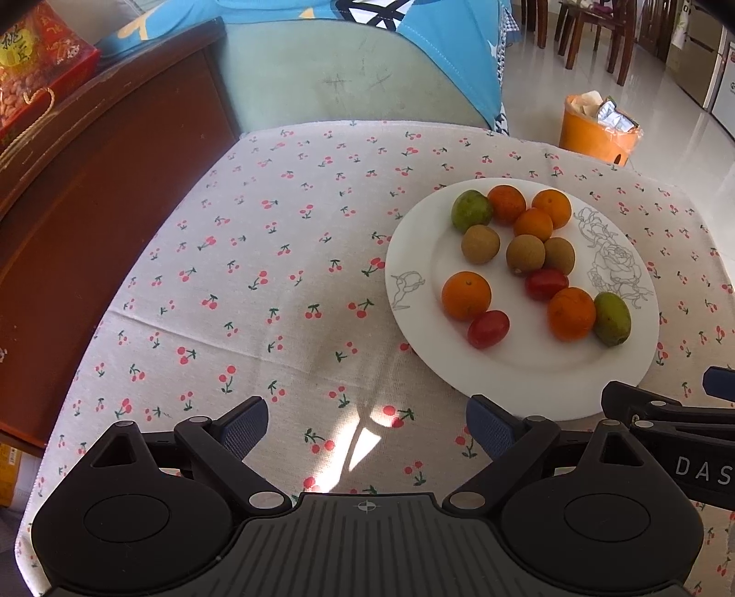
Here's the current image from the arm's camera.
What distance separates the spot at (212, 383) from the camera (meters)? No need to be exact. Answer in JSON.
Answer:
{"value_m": 0.21}
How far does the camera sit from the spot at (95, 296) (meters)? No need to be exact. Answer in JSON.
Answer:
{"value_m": 0.24}
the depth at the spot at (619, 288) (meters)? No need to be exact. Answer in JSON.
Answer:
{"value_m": 0.20}
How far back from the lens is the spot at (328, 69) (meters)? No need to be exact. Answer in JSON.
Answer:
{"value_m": 0.30}
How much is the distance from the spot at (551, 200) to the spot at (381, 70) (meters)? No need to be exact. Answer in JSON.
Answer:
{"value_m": 0.22}
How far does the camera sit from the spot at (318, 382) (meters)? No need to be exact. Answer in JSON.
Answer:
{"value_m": 0.21}
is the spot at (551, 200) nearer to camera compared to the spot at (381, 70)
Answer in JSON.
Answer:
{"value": true}
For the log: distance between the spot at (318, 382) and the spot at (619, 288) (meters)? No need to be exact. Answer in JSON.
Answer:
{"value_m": 0.22}
